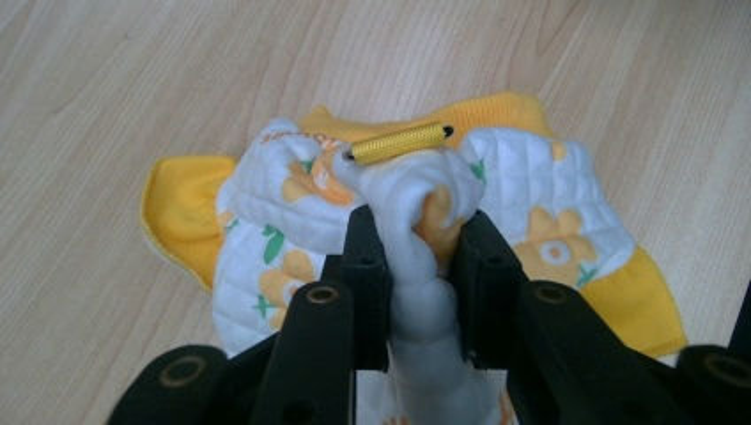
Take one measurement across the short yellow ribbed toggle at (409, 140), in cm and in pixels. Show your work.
Real size ≈ 2.3 cm
Opposite edges: (352, 155), (445, 132)
Size in pixels = √((445 - 352)² + (155 - 132)²) = 96 px
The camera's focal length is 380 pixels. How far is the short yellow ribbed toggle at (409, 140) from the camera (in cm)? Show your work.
Depth = focal length · real size / size in pixels = 380 · 2.3 / 96 = 9.1 cm
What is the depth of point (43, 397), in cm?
18.3
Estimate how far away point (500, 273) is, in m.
0.076
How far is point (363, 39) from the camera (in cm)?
20.6
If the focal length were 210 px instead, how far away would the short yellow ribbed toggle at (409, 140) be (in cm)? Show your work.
Depth = focal length · real size / size in pixels = 210 · 2.3 / 96 = 5.0 cm
